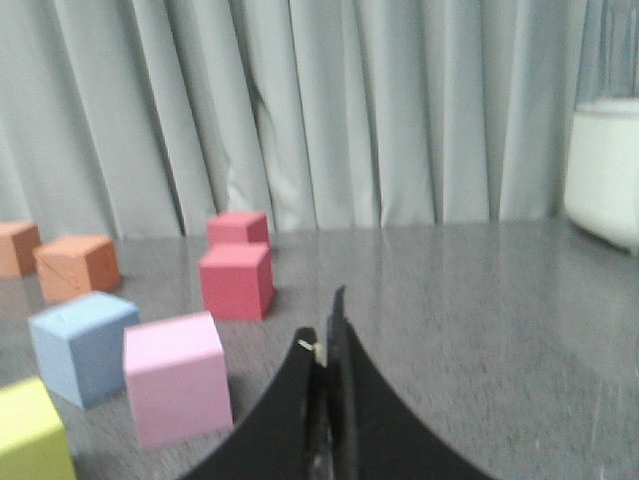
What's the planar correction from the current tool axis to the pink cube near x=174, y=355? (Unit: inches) To line the gripper up with the pink cube near x=174, y=355 in its own frame, it should move 3.9 in left and 4.8 in down.
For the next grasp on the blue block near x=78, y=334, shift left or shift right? Left, that's it.
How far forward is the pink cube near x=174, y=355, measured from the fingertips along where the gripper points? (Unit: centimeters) Approximately 17.8 cm.
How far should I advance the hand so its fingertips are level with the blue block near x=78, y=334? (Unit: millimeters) 218 mm forward.
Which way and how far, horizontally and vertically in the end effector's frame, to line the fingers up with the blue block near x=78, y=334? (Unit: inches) Move the gripper 7.1 in left and 5.2 in down.
